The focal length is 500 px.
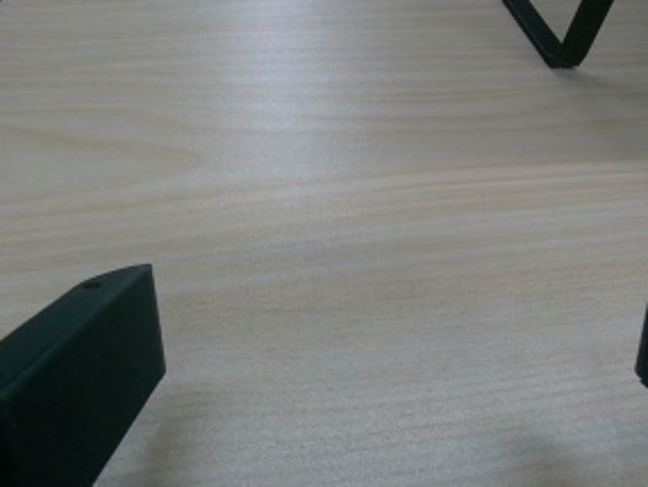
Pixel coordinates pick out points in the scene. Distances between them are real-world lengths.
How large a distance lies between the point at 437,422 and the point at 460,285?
4.3 cm

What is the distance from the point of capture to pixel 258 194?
0.555ft

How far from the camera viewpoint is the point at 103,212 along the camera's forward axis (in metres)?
0.161

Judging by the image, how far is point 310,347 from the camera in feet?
0.442

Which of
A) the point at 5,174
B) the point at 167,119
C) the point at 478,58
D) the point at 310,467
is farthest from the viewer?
the point at 478,58

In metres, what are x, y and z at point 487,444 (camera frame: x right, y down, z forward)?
(0.041, 0.050, 0.119)

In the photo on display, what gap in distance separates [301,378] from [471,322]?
0.169 ft

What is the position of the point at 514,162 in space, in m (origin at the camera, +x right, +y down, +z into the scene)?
(0.074, -0.031, 0.185)

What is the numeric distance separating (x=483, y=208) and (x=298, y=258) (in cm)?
6.7

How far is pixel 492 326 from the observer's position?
140mm

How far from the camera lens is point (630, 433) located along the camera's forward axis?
12.1cm

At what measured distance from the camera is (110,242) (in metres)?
0.154

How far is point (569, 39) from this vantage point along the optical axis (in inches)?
8.67

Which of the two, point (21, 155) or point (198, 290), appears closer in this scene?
point (198, 290)

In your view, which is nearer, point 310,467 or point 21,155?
point 310,467

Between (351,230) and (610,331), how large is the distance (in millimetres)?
84

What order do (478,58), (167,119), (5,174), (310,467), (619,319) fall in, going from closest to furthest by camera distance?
(310,467)
(619,319)
(5,174)
(167,119)
(478,58)

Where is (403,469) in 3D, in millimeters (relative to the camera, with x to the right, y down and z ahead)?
(19, 53, 115)

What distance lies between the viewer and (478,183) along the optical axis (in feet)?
0.580

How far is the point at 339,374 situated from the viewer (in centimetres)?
13.0

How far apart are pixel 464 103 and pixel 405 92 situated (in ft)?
0.085

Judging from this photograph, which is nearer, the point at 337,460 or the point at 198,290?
the point at 337,460

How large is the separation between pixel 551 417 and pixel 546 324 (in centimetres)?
2.8
